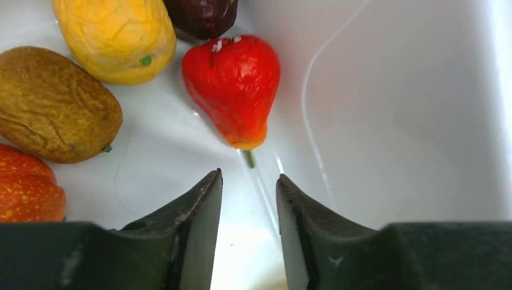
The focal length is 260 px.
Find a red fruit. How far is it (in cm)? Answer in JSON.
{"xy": [230, 66], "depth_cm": 14.4}
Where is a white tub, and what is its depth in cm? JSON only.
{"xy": [390, 121], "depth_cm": 11.4}
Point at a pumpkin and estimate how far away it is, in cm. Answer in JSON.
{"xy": [32, 196], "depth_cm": 12.0}
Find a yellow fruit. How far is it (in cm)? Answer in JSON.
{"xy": [118, 31], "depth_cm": 12.1}
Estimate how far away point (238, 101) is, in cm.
14.8
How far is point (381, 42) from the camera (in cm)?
10.2
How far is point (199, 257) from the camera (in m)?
0.090
